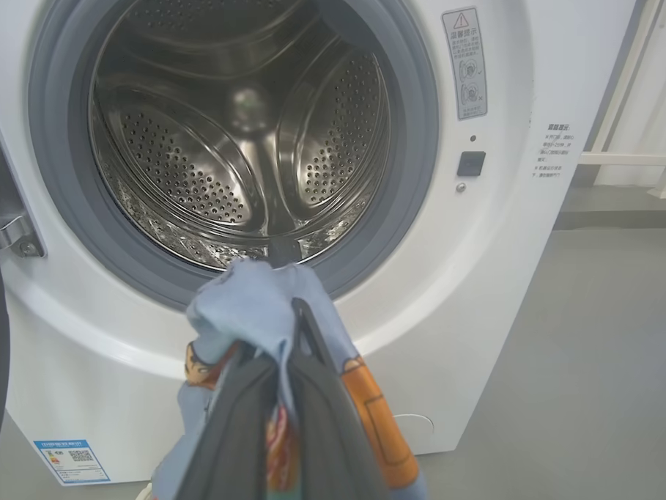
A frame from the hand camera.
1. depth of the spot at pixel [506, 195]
Somewhere near 13.6 in.
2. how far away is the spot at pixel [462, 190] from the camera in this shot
That's 13.8 in.
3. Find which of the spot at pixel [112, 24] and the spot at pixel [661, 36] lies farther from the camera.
The spot at pixel [661, 36] lies farther out.
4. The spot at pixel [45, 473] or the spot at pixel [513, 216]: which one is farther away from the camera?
The spot at pixel [45, 473].
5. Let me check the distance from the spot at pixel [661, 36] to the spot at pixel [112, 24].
It's about 65.1 in.
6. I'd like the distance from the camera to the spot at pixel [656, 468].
Looks like 23.0 in.
